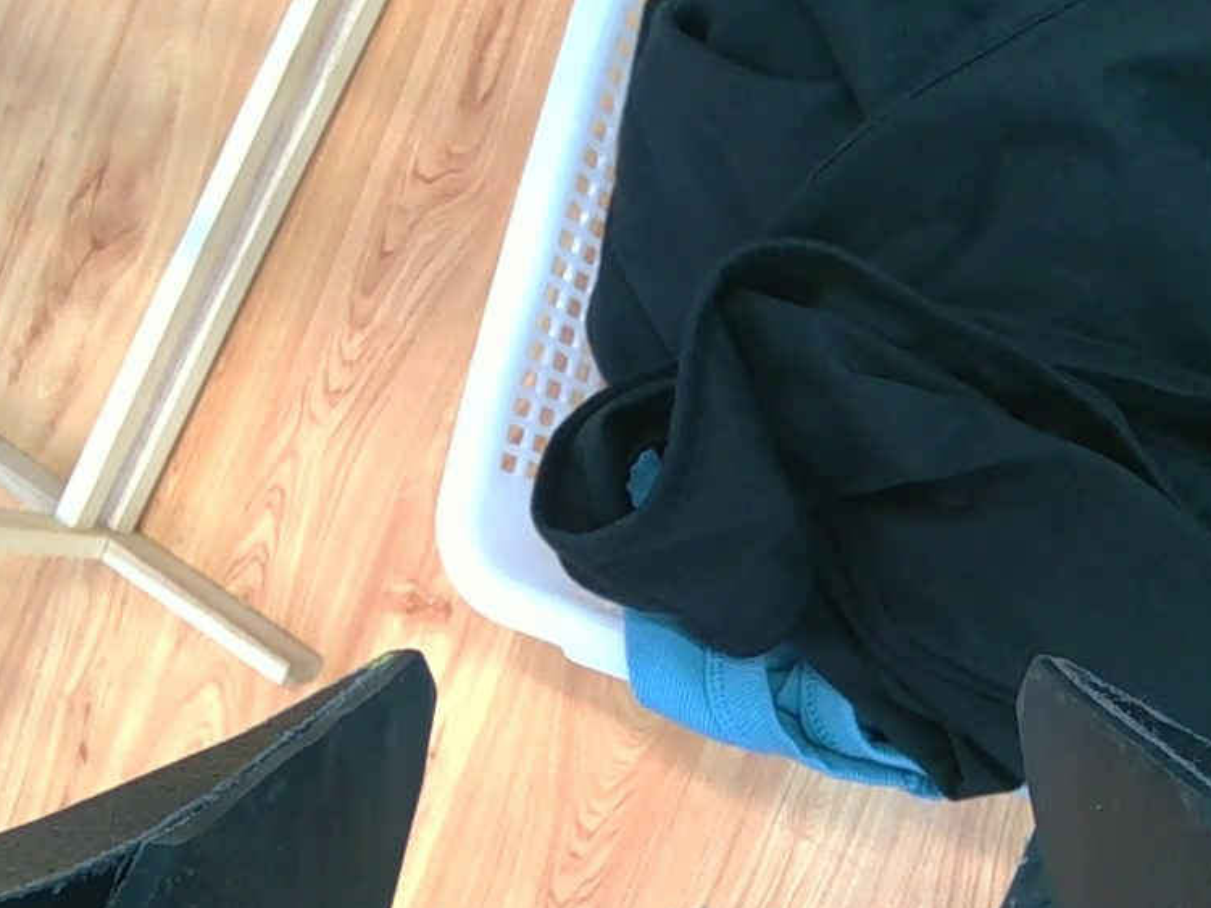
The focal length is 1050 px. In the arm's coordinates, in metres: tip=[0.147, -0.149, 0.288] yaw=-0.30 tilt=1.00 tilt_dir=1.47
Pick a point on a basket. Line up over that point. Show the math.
Basket: at (497, 541)
Spot straight below the gripper: (883, 668)
Error right in the picture ≈ -0.143 m
Error up in the picture ≈ 0.042 m
Picture right, in the arm's axes = (cos(yaw), sin(yaw)) = (cos(-0.30), sin(-0.30)) = (0.955, -0.296)
Picture up, in the arm's axes = (-sin(yaw), cos(yaw)) = (0.296, 0.955)
Move = error right × picture right + error up × picture up = -0.143 × (0.955, -0.296) + 0.042 × (0.296, 0.955) = (-0.124, 0.082) m
Target = tip + move = (0.147, -0.149) + (-0.124, 0.082) = (0.023, -0.067) m
Length of the move = √((-0.124)² + 0.082²) = 0.149 m
Lined up to begin with (within 0.02 m)? 0.149 ≥ 0.02, so no
